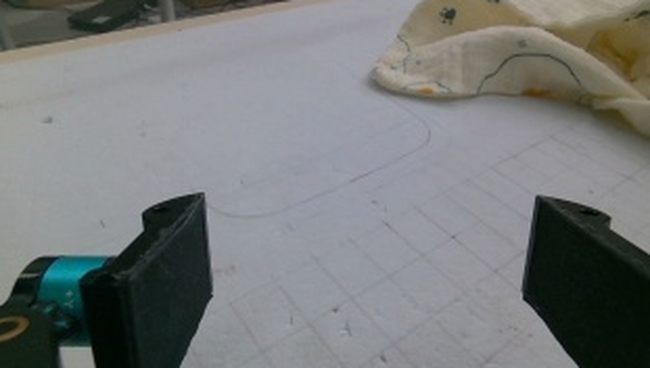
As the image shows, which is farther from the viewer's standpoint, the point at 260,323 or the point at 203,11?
the point at 203,11

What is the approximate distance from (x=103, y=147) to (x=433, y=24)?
0.247 metres

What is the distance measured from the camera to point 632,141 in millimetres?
277

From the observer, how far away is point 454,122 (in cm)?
28.3

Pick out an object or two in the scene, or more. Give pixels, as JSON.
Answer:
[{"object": "cloth", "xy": [590, 49]}]

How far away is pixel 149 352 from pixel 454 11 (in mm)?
336

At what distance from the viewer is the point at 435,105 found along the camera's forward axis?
0.298 metres

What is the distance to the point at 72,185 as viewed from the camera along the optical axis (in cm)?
21.8

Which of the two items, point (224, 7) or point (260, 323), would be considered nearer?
point (260, 323)

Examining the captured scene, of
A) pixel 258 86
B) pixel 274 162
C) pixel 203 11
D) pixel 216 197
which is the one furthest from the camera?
pixel 203 11

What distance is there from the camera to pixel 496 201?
225 millimetres

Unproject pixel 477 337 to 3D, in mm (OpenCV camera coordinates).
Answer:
(56, 56, 164)

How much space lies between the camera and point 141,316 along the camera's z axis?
2.68 inches

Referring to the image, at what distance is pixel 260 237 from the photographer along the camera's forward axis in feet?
0.649

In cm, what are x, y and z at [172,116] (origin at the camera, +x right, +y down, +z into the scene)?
(-9.1, -4.0, 27.1)

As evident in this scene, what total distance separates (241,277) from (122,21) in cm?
217.7

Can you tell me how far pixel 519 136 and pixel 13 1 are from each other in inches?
101.87

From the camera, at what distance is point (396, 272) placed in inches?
7.31
